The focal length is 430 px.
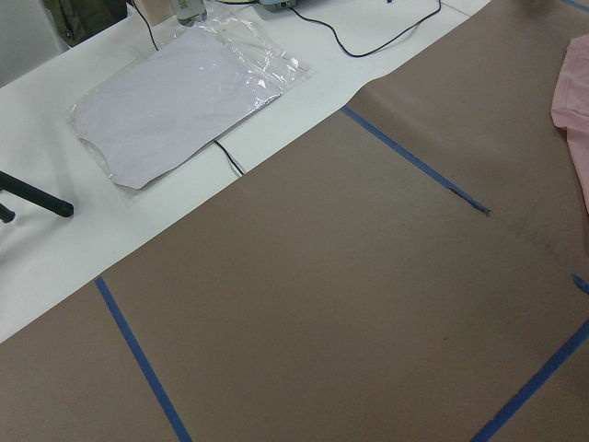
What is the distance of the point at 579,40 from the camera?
2.024ft

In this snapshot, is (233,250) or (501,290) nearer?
(501,290)

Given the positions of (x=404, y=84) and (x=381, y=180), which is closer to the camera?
(x=381, y=180)

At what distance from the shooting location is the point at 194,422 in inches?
16.69

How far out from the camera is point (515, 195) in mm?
502

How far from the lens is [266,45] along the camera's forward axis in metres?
0.890

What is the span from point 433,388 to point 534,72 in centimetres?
46.3

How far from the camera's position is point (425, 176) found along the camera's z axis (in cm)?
53.5

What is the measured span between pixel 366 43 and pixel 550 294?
608 millimetres

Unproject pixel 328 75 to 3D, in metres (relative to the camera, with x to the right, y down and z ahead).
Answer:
(0.063, -0.283, 0.817)

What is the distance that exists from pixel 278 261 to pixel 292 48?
54.7 cm

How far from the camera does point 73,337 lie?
0.492m

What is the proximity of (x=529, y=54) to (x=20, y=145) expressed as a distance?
35.93 inches

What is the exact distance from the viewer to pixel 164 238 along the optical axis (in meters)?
0.546

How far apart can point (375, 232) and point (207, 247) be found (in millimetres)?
205

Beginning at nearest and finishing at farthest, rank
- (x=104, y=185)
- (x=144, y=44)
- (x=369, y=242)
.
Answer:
(x=369, y=242), (x=104, y=185), (x=144, y=44)

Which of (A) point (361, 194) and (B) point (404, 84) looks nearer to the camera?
(A) point (361, 194)

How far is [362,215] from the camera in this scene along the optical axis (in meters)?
0.520

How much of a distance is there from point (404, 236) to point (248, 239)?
0.610 feet

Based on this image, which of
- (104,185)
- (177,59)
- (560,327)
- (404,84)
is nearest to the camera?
(560,327)

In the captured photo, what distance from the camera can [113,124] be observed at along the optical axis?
0.820m

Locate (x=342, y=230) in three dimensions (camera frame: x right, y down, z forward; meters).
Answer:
(0.057, 0.009, 0.513)

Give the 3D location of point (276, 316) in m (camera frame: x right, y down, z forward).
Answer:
(-0.020, 0.102, 0.469)
